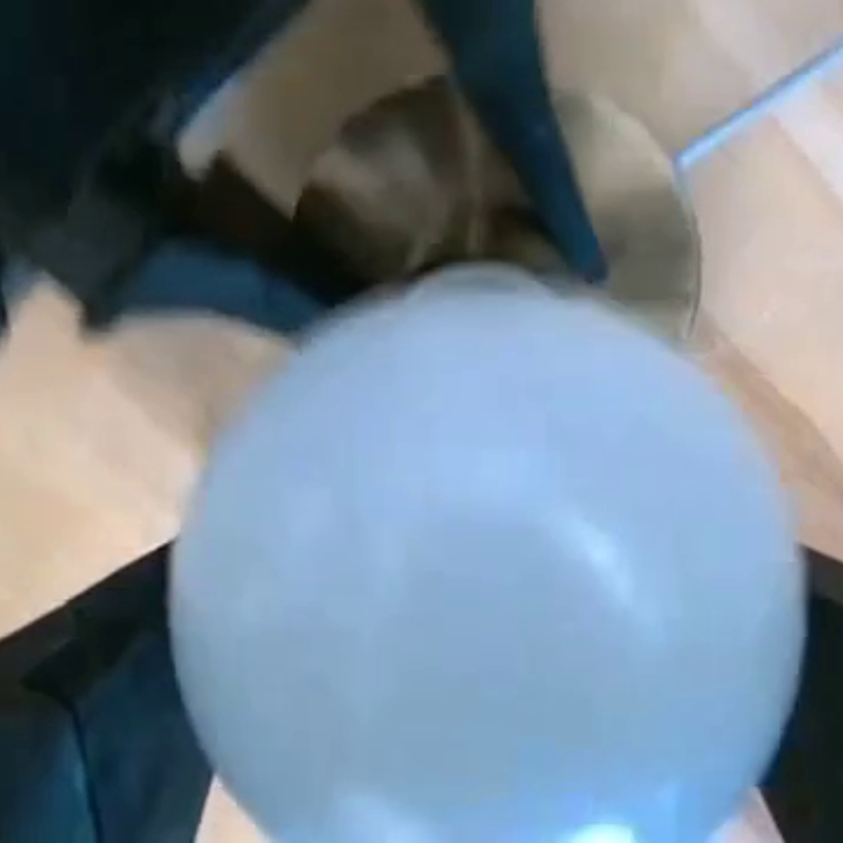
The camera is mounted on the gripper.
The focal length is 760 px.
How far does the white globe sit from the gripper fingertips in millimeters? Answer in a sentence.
The Euclidean distance from the gripper fingertips to the white globe is 47 millimetres.
